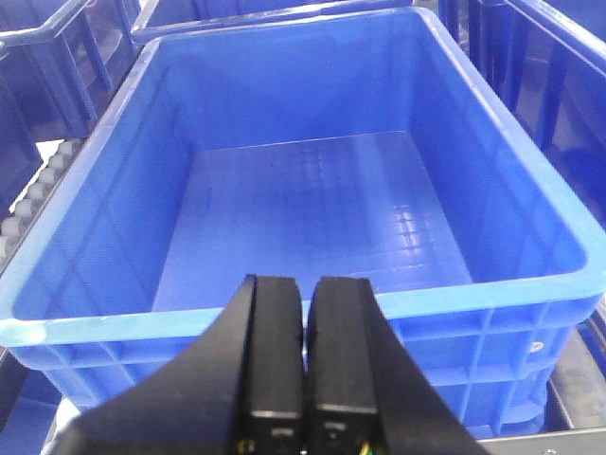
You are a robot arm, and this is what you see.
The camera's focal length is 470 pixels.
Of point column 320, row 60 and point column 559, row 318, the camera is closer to point column 559, row 318.
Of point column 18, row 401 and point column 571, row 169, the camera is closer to point column 18, row 401.
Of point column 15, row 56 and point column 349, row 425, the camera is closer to point column 349, row 425.
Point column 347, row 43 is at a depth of 0.558 m.
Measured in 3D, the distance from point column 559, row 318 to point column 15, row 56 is 0.709 m.
